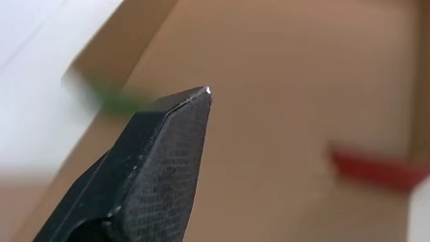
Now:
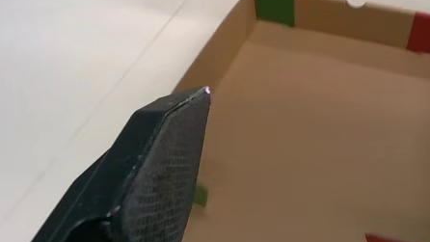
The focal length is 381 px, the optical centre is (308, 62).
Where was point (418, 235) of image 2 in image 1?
[380, 154]
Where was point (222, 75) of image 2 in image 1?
[174, 2]
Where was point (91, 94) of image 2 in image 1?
[29, 18]
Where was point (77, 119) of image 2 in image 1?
[13, 44]
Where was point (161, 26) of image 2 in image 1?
out of view
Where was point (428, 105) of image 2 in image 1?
[395, 31]
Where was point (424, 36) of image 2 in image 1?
out of view
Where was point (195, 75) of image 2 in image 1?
out of view
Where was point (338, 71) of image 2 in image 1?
out of view
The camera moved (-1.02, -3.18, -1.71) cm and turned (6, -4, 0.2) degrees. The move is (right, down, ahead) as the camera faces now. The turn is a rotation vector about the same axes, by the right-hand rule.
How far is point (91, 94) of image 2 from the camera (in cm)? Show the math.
Match in image 1: (29, 18)
Lens distortion: too large to triangulate
Depth ≈ 34.9 cm
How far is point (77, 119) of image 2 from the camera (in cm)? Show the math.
Match in image 1: (13, 44)
Lens distortion: too large to triangulate
Depth ≈ 33.0 cm
